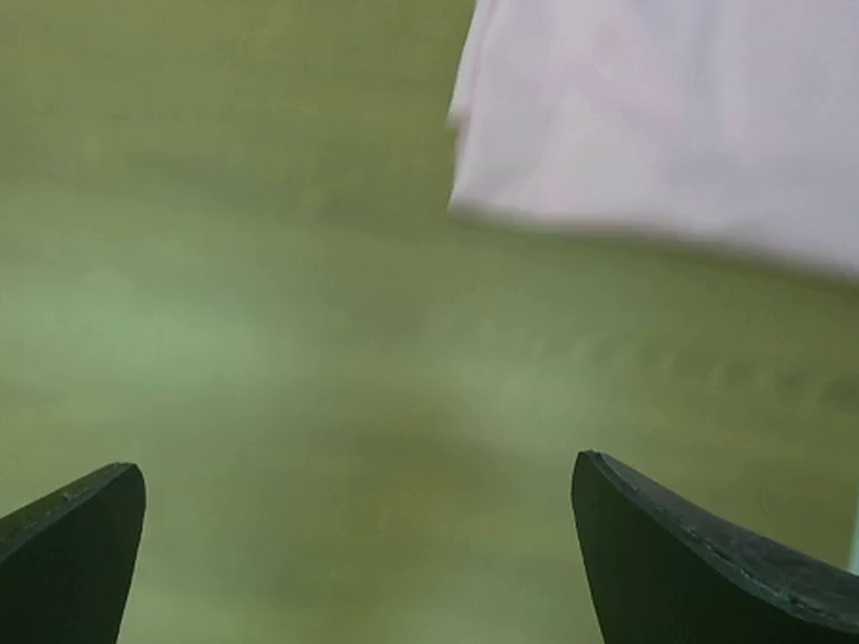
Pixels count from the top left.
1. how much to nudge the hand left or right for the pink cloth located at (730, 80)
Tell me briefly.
Close to 7.4 in to the right.
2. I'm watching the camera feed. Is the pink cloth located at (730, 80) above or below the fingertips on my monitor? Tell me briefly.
In the picture, the pink cloth located at (730, 80) is above the fingertips.
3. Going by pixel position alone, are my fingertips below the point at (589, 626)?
No.
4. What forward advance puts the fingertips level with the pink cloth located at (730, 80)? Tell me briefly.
11.1 in forward.
